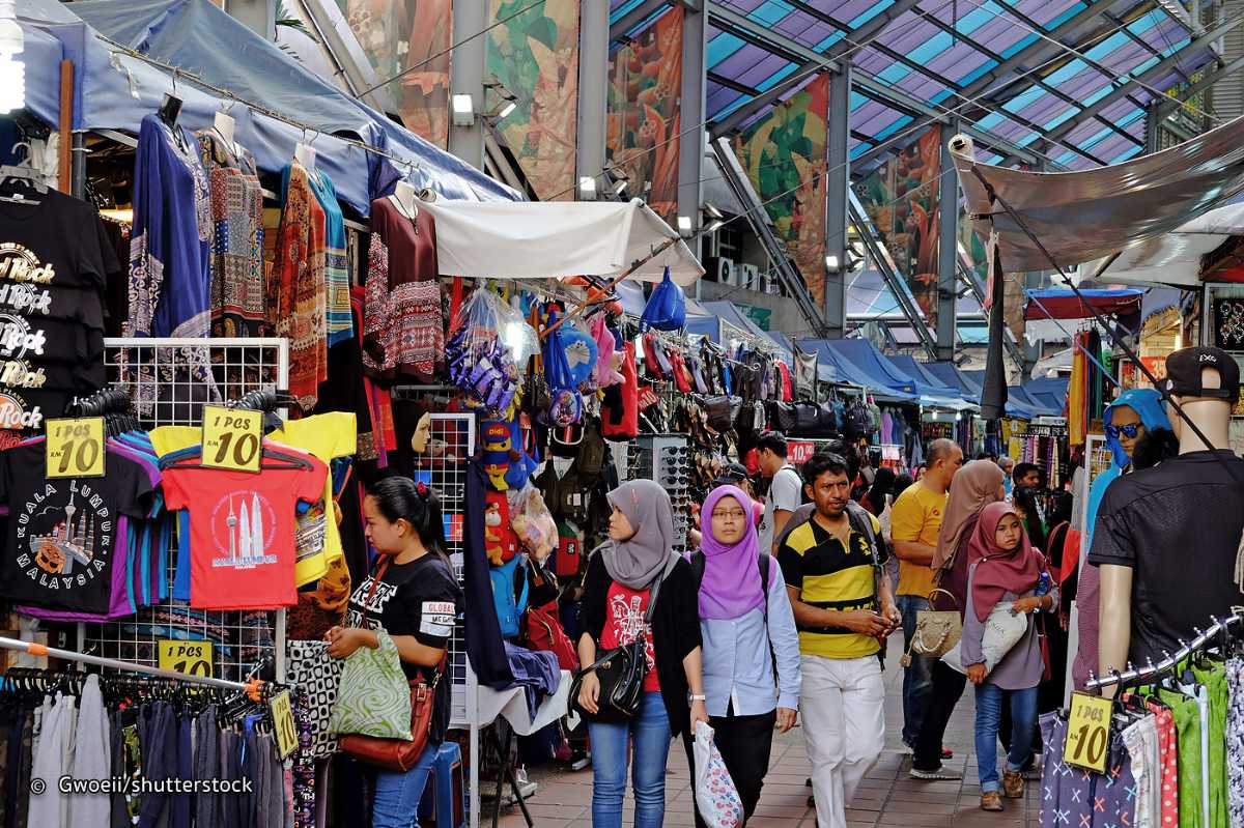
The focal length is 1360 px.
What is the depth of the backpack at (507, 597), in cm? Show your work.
Endpoints: (506, 561), (517, 636)
Real span ~ 34.4 cm
Apparent span = sqrt((517 - 506)**2 + (636 - 561)**2) = 76 px
Depth = focal length * real span / apparent span = 1360 * 34.4 / 76 = 615.6 cm
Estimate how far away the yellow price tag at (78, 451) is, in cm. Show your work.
Endpoints: (75, 418), (75, 477)
Real span ~ 16.0 cm
Apparent span = 477 - 418 = 59 px
Depth = focal length * real span / apparent span = 1360 * 16.0 / 59 = 368.8 cm
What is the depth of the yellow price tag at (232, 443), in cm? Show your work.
Endpoints: (232, 408), (232, 470)
Real span ~ 16.4 cm
Apparent span = 470 - 408 = 62 px
Depth = focal length * real span / apparent span = 1360 * 16.4 / 62 = 359.7 cm
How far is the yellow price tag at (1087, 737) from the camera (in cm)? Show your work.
Endpoints: (1095, 695), (1084, 769)
Real span ~ 18.3 cm
Apparent span = sqrt((1095 - 1084)**2 + (769 - 695)**2) = 75 px
Depth = focal length * real span / apparent span = 1360 * 18.3 / 75 = 331.8 cm
